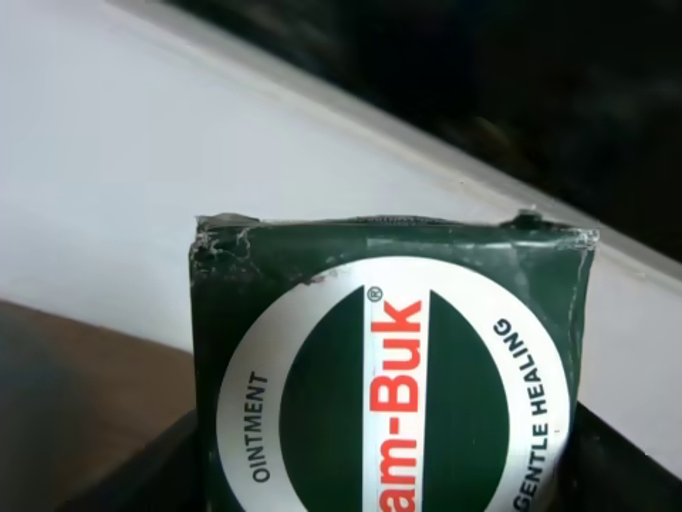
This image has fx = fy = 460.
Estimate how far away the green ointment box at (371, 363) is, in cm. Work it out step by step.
Physical size ≈ 6.1 cm
Edges: (195, 364), (580, 362)
Apparent size = sqrt((580 - 195)^2 + (364 - 362)^2) = 385 px
Distance from the camera = focal length * physical size / apparent size = 460 * 6.1 / 385 = 7.3 cm
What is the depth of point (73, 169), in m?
0.455
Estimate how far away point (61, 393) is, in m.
0.480
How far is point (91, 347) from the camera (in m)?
0.535
